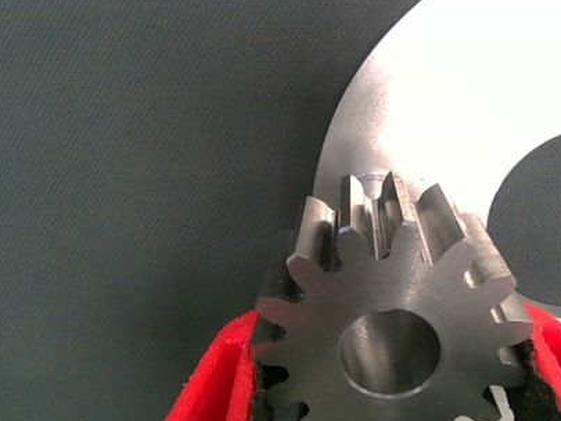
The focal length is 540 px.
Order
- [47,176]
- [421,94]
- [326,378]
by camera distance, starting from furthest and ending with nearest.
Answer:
[47,176]
[421,94]
[326,378]

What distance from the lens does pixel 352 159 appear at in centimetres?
12.8

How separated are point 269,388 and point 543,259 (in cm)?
8.8

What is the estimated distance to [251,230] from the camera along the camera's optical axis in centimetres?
14.3

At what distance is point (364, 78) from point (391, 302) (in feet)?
0.206

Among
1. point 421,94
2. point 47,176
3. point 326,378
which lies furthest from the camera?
point 47,176

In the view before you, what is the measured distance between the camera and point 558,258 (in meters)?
0.133

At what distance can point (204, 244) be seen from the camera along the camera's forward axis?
0.147 metres

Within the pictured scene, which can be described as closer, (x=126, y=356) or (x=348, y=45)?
(x=348, y=45)

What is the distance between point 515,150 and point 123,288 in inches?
4.33

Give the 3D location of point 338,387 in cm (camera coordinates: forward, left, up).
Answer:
(8.1, -0.9, -2.7)

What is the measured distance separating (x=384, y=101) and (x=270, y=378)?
6.9 centimetres

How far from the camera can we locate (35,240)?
0.153 m

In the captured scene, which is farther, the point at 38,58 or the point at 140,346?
the point at 140,346

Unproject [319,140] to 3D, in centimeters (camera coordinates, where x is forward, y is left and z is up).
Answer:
(13.2, -1.0, 1.7)

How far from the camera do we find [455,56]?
116mm

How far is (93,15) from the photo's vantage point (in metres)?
0.132

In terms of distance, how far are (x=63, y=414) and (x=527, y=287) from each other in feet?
0.463

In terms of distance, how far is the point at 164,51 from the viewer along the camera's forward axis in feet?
0.432

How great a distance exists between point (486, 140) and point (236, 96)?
6.1 centimetres

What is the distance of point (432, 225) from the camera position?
0.083m

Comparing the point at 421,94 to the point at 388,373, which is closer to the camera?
the point at 388,373

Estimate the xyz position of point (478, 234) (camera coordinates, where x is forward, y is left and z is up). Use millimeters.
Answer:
(82, -31, -4)
